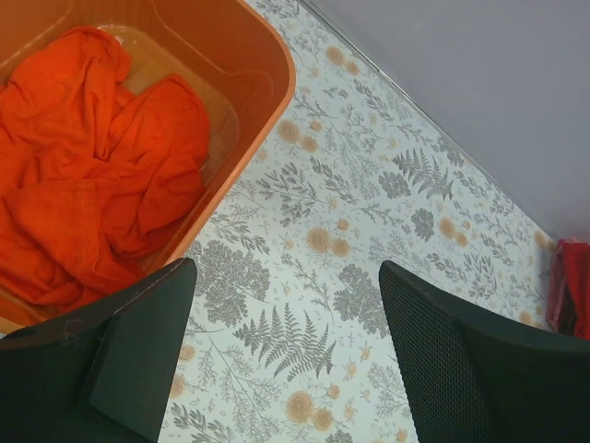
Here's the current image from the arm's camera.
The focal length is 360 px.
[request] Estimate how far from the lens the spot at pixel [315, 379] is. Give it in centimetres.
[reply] 50.7 centimetres
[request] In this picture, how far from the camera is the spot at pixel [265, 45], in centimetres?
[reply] 41.7 centimetres
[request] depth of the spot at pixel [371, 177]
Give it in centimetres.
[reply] 63.6 centimetres
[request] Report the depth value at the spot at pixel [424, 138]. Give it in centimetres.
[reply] 71.9 centimetres
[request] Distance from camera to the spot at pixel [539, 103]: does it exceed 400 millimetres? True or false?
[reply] true
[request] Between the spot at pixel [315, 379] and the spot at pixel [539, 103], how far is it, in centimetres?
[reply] 61.5 centimetres
